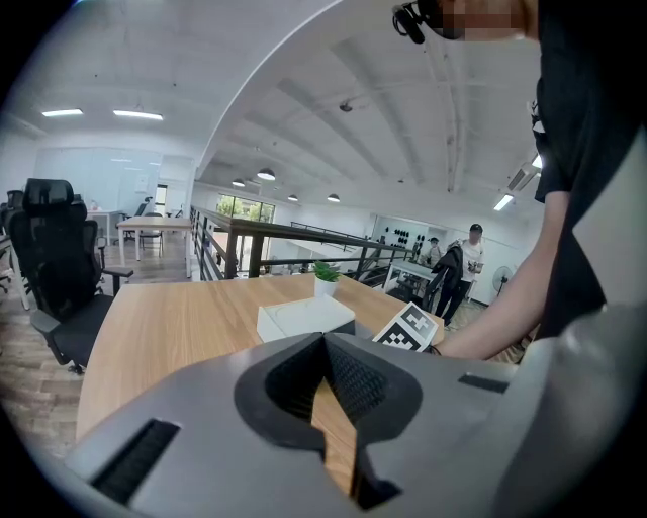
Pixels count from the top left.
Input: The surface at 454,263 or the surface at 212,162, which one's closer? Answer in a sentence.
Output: It looks like the surface at 454,263 is nearer.
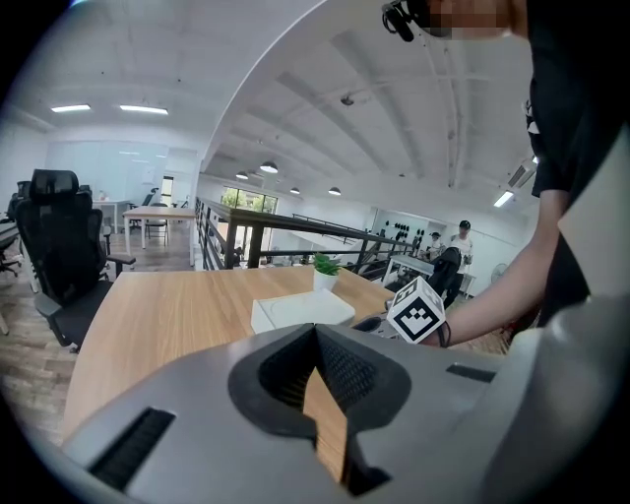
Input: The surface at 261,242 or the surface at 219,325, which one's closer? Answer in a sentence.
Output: It looks like the surface at 219,325 is nearer.
